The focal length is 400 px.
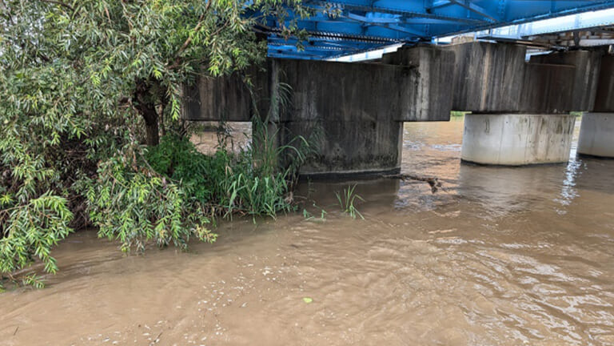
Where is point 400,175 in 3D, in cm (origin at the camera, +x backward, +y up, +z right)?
(-949, -7, 226)

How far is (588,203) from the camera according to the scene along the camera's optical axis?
764 centimetres

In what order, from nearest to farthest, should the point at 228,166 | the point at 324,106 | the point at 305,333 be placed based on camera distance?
the point at 305,333 < the point at 228,166 < the point at 324,106

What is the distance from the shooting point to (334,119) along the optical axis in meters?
9.22

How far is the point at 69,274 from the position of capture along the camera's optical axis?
4285 mm

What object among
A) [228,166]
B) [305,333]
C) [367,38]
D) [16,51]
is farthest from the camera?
[367,38]

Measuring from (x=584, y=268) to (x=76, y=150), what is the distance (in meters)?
6.46

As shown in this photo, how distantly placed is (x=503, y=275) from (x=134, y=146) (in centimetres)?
450

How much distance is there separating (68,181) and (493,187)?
27.1 feet

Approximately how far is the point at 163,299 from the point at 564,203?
7.49 metres

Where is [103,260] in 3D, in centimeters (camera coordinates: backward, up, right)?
(-464, -103, -239)

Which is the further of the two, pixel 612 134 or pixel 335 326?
pixel 612 134

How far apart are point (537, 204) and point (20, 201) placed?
8235 millimetres

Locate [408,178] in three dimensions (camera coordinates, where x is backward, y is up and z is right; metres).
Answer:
(-9.09, -0.12, 2.34)

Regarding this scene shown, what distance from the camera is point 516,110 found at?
10984 millimetres

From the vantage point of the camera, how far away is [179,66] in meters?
4.71

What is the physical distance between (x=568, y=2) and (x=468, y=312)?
7.35 meters

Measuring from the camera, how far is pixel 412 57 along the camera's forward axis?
9453mm

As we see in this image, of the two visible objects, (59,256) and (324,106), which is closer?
(59,256)

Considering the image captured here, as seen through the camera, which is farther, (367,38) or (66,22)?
(367,38)

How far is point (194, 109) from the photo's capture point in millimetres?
7422

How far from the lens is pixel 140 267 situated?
447cm

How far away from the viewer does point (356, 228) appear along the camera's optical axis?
19.7 feet
